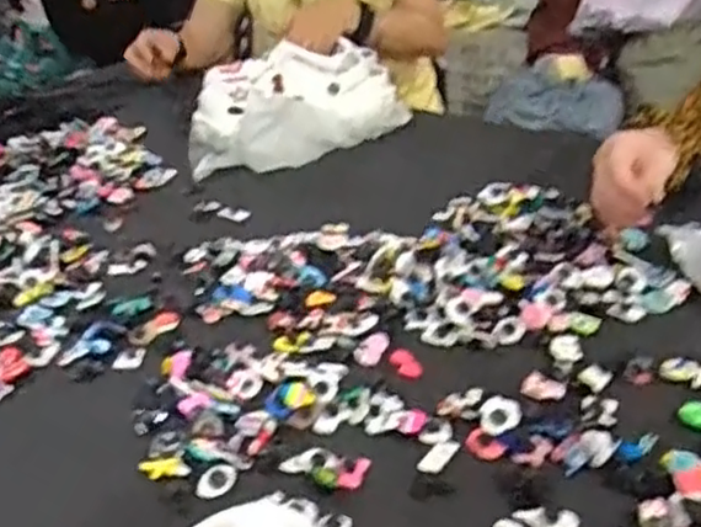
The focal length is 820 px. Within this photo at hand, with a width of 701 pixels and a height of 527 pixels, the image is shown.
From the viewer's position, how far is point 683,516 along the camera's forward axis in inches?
18.87

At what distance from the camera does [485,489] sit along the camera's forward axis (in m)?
0.526

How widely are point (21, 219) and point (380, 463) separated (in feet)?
1.928

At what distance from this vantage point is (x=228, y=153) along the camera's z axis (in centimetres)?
105.3

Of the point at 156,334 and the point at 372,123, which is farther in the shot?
the point at 372,123

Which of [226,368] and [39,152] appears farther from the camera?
[39,152]

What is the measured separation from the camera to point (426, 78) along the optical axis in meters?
1.479

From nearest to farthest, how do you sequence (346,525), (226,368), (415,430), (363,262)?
(346,525)
(415,430)
(226,368)
(363,262)

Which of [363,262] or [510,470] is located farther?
[363,262]

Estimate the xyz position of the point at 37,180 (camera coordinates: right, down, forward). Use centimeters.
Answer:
(-38.8, -10.3, 101.4)

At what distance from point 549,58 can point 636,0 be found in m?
0.313

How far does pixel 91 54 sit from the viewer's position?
1.831 m

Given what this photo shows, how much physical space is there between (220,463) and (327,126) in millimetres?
593

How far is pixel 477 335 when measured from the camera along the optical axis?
675mm

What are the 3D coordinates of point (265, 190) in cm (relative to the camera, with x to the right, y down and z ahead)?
(-10.8, -9.3, 103.8)

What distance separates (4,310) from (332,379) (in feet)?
1.139

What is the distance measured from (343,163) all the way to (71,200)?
34.4 centimetres

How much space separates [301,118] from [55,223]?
0.321 m

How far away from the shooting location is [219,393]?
2.051 feet

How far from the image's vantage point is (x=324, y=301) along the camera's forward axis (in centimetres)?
73.5

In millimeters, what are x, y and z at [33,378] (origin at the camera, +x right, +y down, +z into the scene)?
(-263, 96, 682)

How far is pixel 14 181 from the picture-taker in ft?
3.394

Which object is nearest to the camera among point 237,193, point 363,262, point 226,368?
point 226,368
